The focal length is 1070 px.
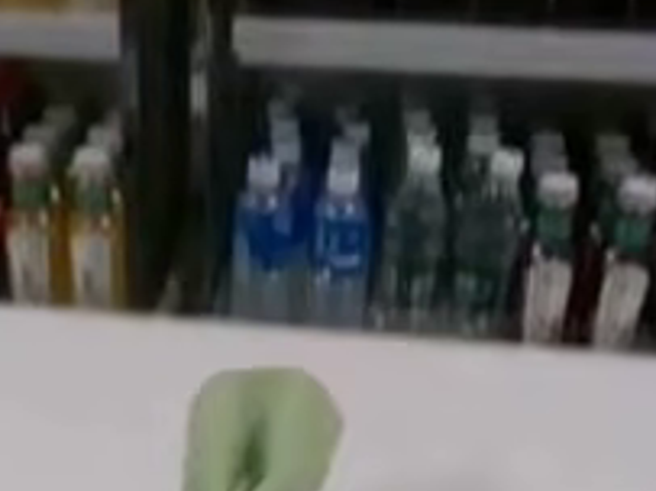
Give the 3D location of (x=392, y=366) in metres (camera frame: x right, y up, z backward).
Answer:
(0.021, -0.042, -0.372)

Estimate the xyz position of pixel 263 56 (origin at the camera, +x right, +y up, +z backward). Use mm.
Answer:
(-64, 179, -1042)

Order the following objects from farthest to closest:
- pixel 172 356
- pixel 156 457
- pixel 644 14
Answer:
pixel 644 14, pixel 172 356, pixel 156 457

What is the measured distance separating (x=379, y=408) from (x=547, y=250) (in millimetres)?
809

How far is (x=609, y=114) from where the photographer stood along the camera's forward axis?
1.303 meters

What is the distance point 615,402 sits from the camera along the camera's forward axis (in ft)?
1.191

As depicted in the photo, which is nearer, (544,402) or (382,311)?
(544,402)

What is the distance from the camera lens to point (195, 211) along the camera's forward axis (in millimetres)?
1072

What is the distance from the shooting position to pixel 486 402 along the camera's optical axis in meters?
0.357

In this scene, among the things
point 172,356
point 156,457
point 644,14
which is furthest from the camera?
point 644,14

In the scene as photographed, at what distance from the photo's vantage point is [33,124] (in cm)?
121.3

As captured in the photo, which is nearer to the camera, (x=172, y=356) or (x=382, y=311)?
(x=172, y=356)

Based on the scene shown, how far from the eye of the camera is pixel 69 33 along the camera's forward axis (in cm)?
104.5

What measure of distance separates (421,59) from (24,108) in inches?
18.53

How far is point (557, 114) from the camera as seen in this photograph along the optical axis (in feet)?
4.260

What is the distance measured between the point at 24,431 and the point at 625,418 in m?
0.193

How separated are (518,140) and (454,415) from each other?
0.924m

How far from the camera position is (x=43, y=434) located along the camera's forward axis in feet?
1.063

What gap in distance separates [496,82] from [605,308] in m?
0.313

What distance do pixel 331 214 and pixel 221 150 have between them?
0.134 meters

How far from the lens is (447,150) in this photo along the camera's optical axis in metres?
1.216

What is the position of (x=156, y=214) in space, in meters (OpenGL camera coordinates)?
(-0.167, 0.029, -1.030)
